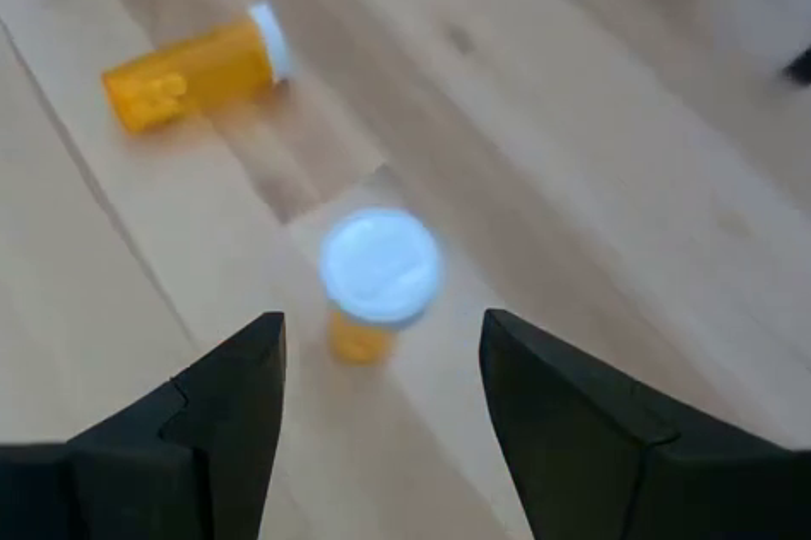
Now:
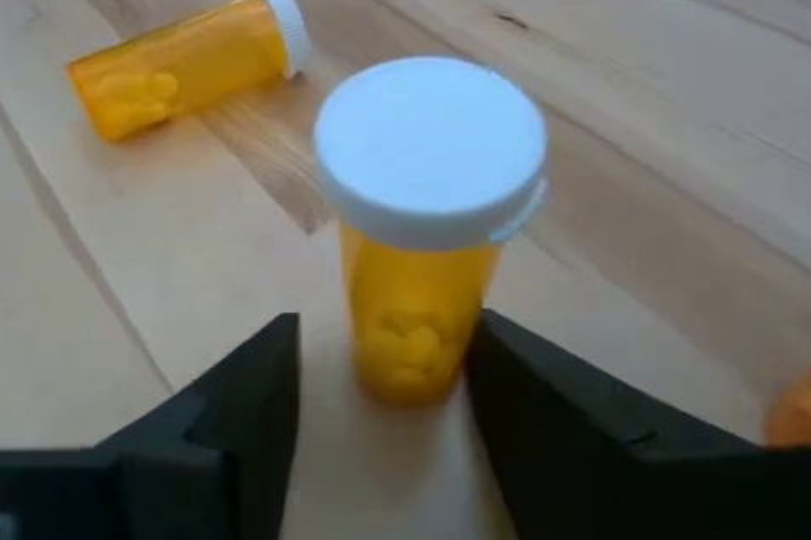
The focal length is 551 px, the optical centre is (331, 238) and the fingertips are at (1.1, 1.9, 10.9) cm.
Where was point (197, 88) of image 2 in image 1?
[203, 94]
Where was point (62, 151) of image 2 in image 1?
[96, 132]
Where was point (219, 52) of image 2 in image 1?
[220, 67]
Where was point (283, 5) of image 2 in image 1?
[269, 29]
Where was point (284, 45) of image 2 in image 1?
[270, 61]
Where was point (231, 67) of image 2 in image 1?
[229, 79]
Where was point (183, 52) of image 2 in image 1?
[193, 66]
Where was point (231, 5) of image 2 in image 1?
[231, 28]
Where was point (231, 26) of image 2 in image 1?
[230, 45]
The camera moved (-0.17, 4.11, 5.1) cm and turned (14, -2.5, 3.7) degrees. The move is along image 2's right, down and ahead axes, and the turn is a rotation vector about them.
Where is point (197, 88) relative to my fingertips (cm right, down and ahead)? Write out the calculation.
In image 1: (203, 94)
Lens distortion: small
Without the rotation = (203, 94) rotated by (-14, 2.5, -3.7) degrees = (227, 240)
Disparity in y = 240 - 88 = 152 px
Pixels from centre = 240 - 238 = 2 px
Depth = (focal length * move down - pixels from centre * move ahead) / disparity = (551 * 4.11 - 2 * 5.1) / 152 = (2264.61 - 10.2) / 152 = 2254.41 / 152 = 14.8 cm
Right of the camera = (x - centre x) * depth / focal length = (197 - 331) * 14.8 / 551 = -3.6 cm
Down from the camera = (y - centre y) * depth / focal length = (88 - 238) * 14.8 / 551 = -4.0 cm
Offset = (right, down, depth) - fingertips = (-3.6, -4.0, 14.8) - (1.1, 1.9, 10.9) = (-4.7, -5.9, 3.9) cm
Between the fingers? no
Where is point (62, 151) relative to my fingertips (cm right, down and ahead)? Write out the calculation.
In image 1: (96, 132)
Lens distortion: small
Without the rotation = (96, 132) rotated by (-14, 2.5, -3.7) degrees = (125, 283)
Disparity in y = 283 - 151 = 132 px
Pixels from centre = 283 - 238 = 45 px
Depth = (focal length * move down - pixels from centre * move ahead) / disparity = (551 * 4.11 - 45 * 5.1) / 132 = (2264.61 - 229.5) / 132 = 2035.11 / 132 = 15.4 cm
Right of the camera = (x - centre x) * depth / focal length = (62 - 331) * 15.4 / 551 = -7.5 cm
Down from the camera = (y - centre y) * depth / focal length = (151 - 238) * 15.4 / 551 = -2.4 cm
Offset = (right, down, depth) - fingertips = (-7.5, -2.4, 15.4) - (1.1, 1.9, 10.9) = (-8.6, -4.3, 4.5) cm
Between the fingers? no
